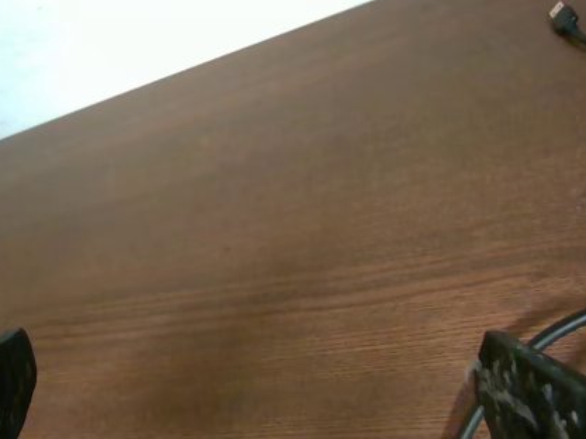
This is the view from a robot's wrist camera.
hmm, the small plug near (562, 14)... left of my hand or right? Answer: Right.
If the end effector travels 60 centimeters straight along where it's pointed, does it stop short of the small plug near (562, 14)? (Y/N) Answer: N.
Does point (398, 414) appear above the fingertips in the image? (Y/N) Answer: N.
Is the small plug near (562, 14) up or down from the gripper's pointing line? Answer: Up.
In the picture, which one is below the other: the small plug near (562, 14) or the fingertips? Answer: The fingertips.
